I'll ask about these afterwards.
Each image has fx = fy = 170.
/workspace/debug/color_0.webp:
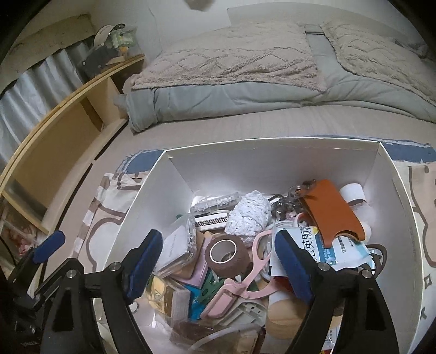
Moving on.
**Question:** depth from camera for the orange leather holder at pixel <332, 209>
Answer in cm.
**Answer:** 15.0

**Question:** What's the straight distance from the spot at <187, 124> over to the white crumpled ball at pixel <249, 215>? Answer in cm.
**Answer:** 45.7

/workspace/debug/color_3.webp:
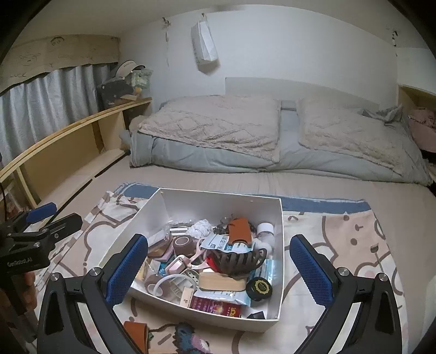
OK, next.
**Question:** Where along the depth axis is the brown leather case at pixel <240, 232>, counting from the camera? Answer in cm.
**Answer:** 34.0

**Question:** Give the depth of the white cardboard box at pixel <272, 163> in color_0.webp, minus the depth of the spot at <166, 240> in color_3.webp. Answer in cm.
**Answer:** -11.6

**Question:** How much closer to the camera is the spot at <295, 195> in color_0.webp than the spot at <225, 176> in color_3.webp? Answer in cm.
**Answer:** 51.4

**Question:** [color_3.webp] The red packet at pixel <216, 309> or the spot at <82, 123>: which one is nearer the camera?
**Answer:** red packet at pixel <216, 309>

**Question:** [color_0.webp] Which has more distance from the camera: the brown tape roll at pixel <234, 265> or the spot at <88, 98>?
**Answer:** spot at <88, 98>

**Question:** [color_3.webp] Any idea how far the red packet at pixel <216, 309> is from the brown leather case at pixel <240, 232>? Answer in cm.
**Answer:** 16.5

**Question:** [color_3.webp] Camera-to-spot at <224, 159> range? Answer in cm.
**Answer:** 73.0

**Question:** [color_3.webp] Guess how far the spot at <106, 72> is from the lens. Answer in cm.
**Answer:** 86.6

